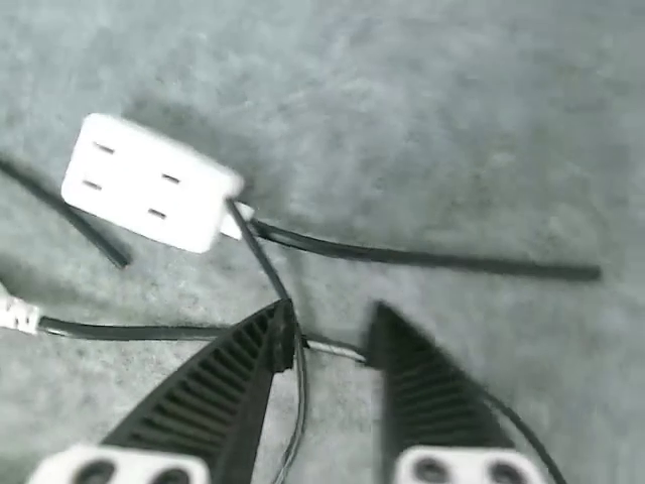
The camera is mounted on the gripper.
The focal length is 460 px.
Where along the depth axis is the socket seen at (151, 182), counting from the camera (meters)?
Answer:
About 0.150 m.
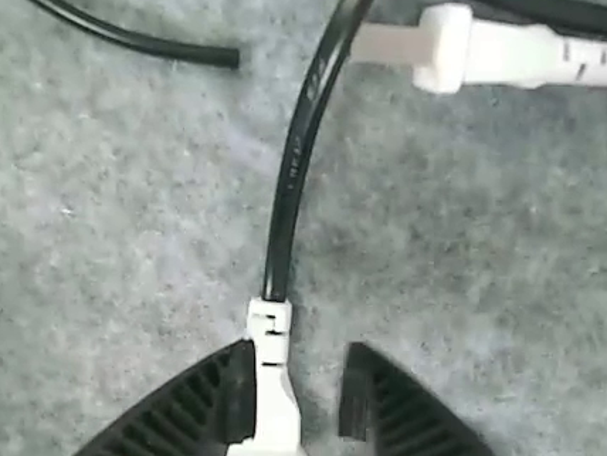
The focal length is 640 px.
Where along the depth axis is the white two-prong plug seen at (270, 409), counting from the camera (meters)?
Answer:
About 0.155 m.
